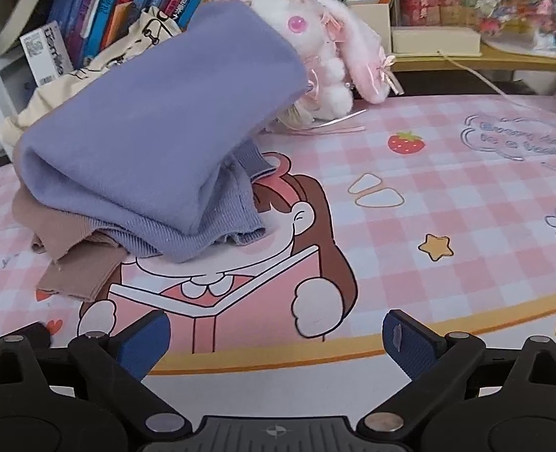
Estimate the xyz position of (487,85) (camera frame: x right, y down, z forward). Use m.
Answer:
(0.296, -0.197, 0.438)

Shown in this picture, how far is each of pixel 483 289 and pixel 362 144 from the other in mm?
194

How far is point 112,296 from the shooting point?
10.33 inches

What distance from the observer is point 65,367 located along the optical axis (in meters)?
0.076

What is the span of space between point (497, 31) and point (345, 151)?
1.045 ft

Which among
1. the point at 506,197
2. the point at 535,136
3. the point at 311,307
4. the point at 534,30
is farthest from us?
the point at 534,30

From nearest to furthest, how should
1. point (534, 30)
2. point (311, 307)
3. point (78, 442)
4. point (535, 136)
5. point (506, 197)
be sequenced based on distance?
1. point (78, 442)
2. point (311, 307)
3. point (506, 197)
4. point (535, 136)
5. point (534, 30)

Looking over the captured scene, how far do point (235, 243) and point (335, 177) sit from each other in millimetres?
108

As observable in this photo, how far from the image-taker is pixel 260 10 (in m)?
0.313

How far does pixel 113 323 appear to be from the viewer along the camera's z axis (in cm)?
24.3

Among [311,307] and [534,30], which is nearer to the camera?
[311,307]

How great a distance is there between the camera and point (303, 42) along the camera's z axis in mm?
328

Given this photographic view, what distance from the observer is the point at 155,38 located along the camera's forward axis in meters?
0.424

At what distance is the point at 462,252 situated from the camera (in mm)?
240

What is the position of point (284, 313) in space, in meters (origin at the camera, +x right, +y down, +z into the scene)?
(0.004, 0.055, 0.231)

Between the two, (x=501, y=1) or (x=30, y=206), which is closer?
(x=30, y=206)

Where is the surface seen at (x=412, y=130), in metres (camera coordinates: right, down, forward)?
(0.141, -0.099, 0.362)

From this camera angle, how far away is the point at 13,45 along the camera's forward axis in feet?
1.375

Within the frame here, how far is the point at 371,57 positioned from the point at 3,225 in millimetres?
472

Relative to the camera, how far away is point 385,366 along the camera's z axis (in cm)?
19.3

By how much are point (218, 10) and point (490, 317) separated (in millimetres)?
341

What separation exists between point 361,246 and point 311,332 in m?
0.076

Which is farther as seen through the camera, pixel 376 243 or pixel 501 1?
pixel 501 1
